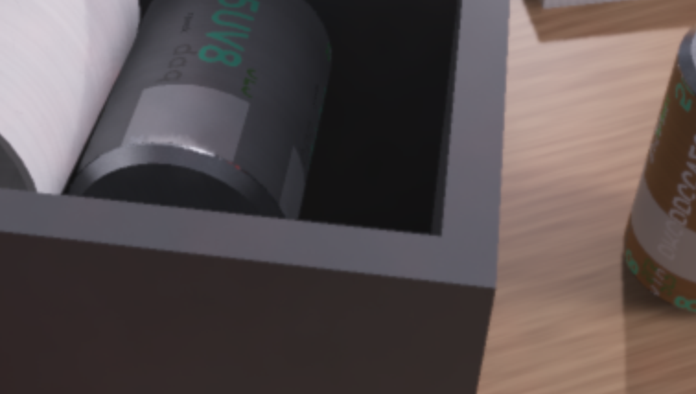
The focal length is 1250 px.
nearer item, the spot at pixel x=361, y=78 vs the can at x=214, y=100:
can at x=214, y=100
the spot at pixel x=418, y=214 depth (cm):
56.3
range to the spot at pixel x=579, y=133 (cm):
62.5
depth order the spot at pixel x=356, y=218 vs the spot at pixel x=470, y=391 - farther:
spot at pixel x=356, y=218
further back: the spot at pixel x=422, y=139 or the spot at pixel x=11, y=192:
spot at pixel x=422, y=139
